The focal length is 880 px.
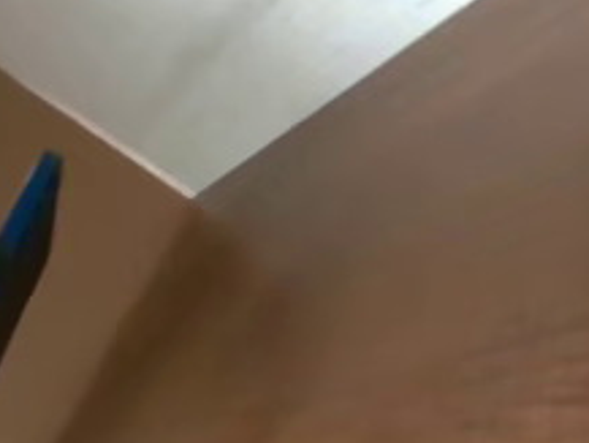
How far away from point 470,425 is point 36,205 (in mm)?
211

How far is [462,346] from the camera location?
43.5cm

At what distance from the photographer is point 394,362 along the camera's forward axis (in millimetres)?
479

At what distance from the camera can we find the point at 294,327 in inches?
24.64

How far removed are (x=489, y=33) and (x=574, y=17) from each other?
108 mm

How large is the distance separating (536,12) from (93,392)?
2.059 ft

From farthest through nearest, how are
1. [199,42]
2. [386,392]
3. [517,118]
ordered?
[199,42]
[517,118]
[386,392]

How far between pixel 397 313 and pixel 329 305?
97mm

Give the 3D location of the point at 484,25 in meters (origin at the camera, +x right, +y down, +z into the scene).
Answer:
(0.145, -0.149, 0.683)

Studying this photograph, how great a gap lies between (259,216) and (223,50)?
184 mm

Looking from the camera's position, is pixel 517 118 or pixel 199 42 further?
pixel 199 42

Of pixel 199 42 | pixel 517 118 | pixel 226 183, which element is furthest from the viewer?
pixel 226 183

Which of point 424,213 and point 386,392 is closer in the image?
point 386,392

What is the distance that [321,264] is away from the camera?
656mm

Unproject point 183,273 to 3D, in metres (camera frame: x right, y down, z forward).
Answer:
(-0.124, 0.058, 0.979)

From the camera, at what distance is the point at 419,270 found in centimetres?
52.2

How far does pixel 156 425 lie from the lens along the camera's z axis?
74.2 centimetres

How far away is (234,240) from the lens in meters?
0.889

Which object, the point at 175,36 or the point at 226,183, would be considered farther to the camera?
the point at 226,183

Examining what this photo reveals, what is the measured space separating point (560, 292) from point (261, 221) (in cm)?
47.6

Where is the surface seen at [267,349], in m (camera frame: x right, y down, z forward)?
(-0.020, 0.093, 0.639)

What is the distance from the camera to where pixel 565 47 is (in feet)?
1.796

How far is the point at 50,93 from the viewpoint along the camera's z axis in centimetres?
113.4
